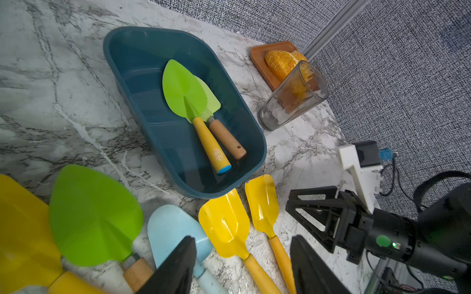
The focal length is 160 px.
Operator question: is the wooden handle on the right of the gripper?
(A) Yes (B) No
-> (B)
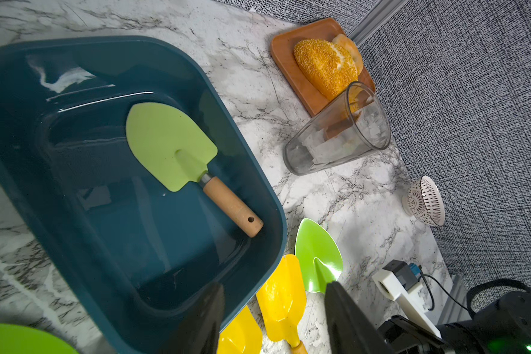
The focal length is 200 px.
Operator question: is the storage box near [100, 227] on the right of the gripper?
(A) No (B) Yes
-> (A)
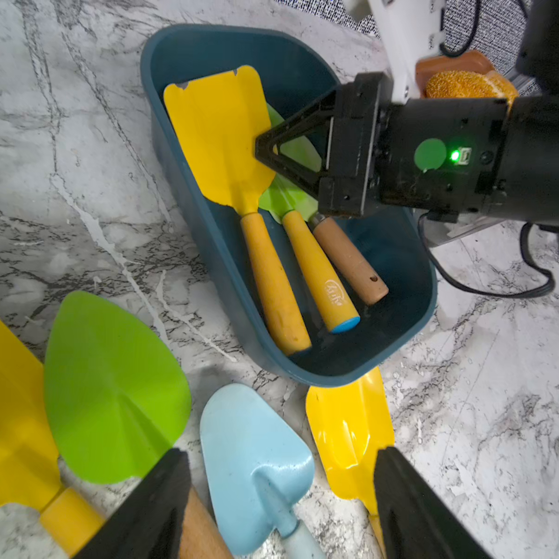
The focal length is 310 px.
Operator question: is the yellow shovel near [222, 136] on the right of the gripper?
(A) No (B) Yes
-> (A)
